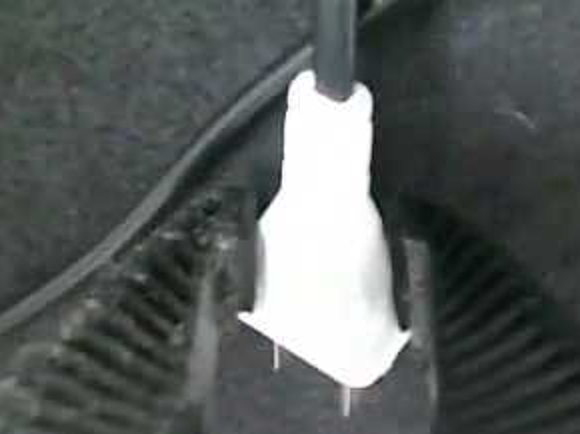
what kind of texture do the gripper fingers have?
ribbed, with parallel ridges
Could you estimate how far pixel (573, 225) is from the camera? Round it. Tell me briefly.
Maybe 12 cm.
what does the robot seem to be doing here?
handling a white plug
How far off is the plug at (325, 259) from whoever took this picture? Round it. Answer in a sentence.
It's about 11 cm away.
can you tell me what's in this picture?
a white electrical plug with metal prongs and a dark cord sits between two black ribbed gripper fingers, with another dark cable running across the grey surface behind it.
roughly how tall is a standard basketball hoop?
the rim is about 10 feet, or 3.05 metres, off the floor.
